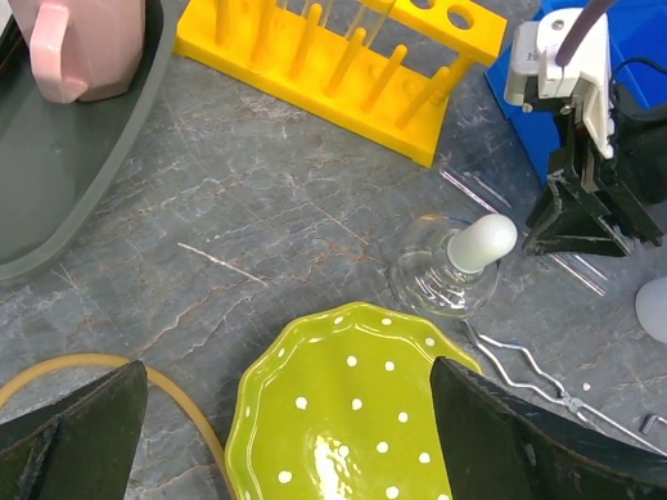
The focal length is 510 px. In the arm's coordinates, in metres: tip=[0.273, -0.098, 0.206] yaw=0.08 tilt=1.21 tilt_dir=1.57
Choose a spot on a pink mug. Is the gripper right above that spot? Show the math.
Pink mug: pixel (85, 44)
Going straight down, the gripper lands at: (224, 430)
Offset right in the picture ≈ -0.100 m
Offset up in the picture ≈ 0.215 m
Picture right, in the arm's axes = (cos(yaw), sin(yaw)) = (cos(0.08), sin(0.08)) = (0.997, 0.080)
Picture up, in the arm's axes = (-sin(yaw), cos(yaw)) = (-0.080, 0.997)
Move = offset right × picture right + offset up × picture up = -0.100 × (0.997, 0.080) + 0.215 × (-0.080, 0.997) = (-0.117, 0.206) m
Goal = tip + move = (0.273, -0.098) + (-0.117, 0.206) = (0.156, 0.108) m
Distance to move = √((-0.117)² + 0.206²) = 0.237 m
Lined up (within 0.02 m)? 0.237 ≥ 0.02, so no
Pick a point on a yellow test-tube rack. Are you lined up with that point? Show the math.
Yellow test-tube rack: pixel (279, 50)
Going straight down, the gripper lands at: (224, 430)
Offset right in the picture ≈ 0.029 m
Offset up in the picture ≈ 0.298 m
Picture right, in the arm's axes = (cos(yaw), sin(yaw)) = (cos(0.08), sin(0.08)) = (0.997, 0.080)
Picture up, in the arm's axes = (-sin(yaw), cos(yaw)) = (-0.080, 0.997)
Move = offset right × picture right + offset up × picture up = 0.029 × (0.997, 0.080) + 0.298 × (-0.080, 0.997) = (0.005, 0.299) m
Goal = tip + move = (0.273, -0.098) + (0.005, 0.299) = (0.278, 0.201) m
Distance to move = √(0.005² + 0.299²) = 0.299 m
Lined up (within 0.02 m)? 0.299 ≥ 0.02, so no
